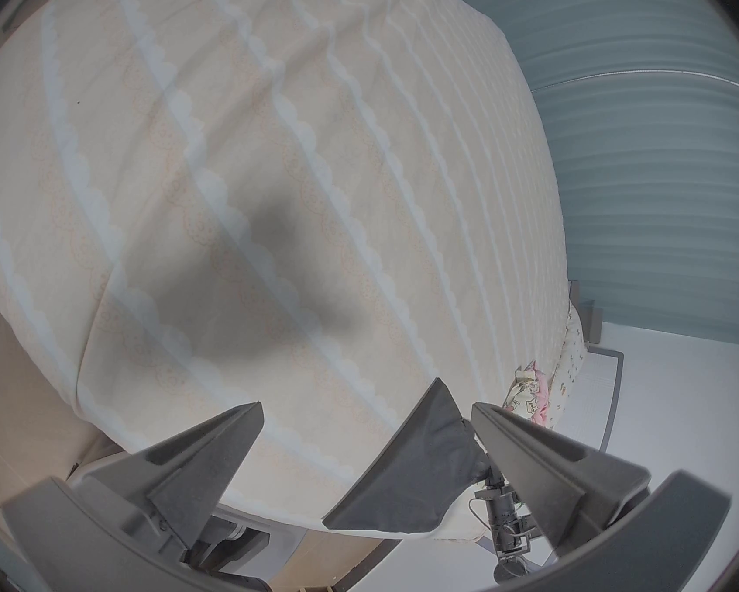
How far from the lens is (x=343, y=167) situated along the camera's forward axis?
16.6 centimetres

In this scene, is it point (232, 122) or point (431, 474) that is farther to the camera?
point (431, 474)

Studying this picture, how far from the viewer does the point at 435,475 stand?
0.285 meters

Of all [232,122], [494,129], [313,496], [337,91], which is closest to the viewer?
[232,122]

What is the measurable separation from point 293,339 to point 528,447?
14.7cm

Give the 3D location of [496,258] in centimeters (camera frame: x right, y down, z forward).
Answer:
(21.2, -6.3, 34.9)

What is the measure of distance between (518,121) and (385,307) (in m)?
0.672

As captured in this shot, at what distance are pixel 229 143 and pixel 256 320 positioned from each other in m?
0.117

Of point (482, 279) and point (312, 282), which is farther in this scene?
point (482, 279)

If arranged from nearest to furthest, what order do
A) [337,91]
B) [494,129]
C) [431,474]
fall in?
[337,91], [431,474], [494,129]

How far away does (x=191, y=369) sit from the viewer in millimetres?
114

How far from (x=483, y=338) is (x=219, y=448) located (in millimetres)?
375

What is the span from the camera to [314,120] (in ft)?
0.476

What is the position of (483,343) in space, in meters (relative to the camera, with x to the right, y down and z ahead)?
(0.191, 0.078, 0.351)

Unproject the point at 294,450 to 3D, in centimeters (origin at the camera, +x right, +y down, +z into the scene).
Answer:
(-6.2, 12.9, 16.2)

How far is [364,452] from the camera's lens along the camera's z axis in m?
0.210

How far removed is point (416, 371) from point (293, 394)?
14.0 centimetres

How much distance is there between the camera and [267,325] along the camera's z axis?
14.4 centimetres

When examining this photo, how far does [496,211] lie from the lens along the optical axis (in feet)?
1.118

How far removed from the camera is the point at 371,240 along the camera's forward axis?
0.190 m

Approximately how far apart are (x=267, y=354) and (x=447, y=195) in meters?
0.253

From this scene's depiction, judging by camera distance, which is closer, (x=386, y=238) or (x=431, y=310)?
(x=386, y=238)

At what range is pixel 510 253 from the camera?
394 mm
